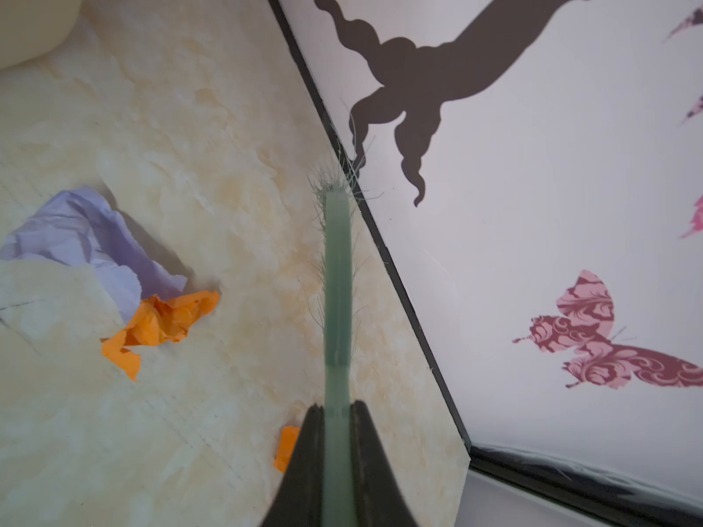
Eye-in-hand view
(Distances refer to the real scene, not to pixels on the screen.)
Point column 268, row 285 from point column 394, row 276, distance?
approx. 0.216 meters
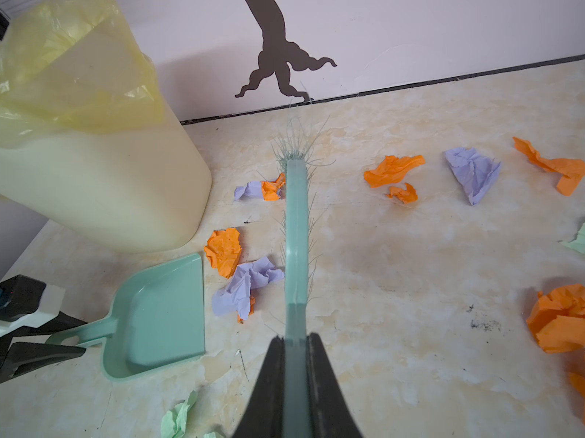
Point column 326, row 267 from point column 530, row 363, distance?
approx. 0.209 meters
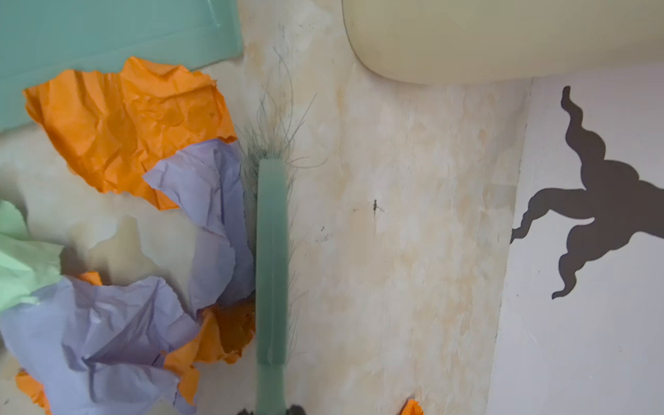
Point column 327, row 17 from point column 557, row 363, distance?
approx. 0.529 meters
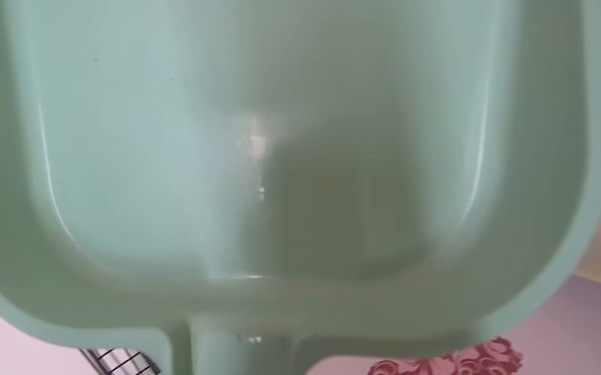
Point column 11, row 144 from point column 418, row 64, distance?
approx. 0.109 meters
